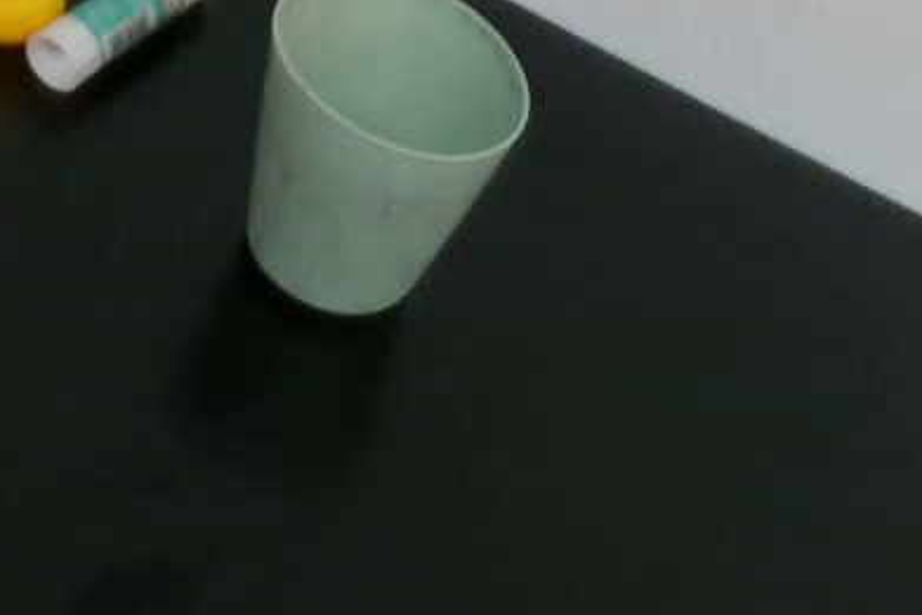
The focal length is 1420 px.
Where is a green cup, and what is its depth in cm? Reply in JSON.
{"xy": [378, 147], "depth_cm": 45.7}
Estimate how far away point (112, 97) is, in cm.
55.4
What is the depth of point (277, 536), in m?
0.48
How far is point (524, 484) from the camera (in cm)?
53.1
